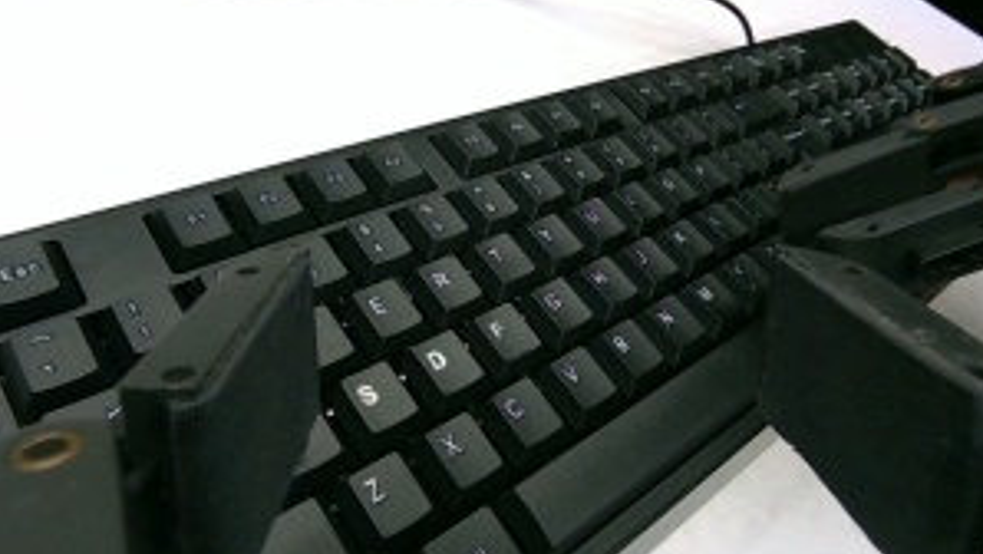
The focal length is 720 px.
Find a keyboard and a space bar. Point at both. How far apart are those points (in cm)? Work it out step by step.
Keyboard: pixel (539, 235), depth ≈ 20.1 cm
Space bar: pixel (555, 509), depth ≈ 15.2 cm
Offset in the image plane ≈ 5.9 cm
Depth offset = 20.1 − 15.2 = 4.9 cm
Distance = √(offset in the image plane² + depth offset²) = √(5.9² + 4.9²) = 7.7 cm
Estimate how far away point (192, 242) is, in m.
0.165
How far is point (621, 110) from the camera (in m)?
0.261
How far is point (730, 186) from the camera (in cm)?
24.9
